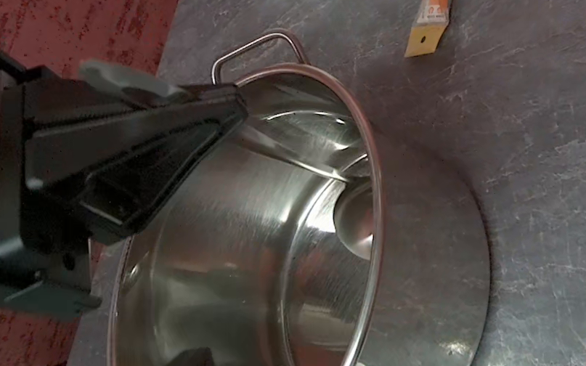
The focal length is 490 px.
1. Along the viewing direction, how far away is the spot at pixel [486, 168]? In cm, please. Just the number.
41.4
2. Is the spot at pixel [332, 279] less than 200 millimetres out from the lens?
No.
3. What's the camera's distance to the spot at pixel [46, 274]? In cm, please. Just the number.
22.7
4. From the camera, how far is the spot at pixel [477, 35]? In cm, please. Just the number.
44.9
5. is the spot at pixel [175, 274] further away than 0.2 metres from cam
Yes.
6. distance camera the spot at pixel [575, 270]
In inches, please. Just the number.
13.4
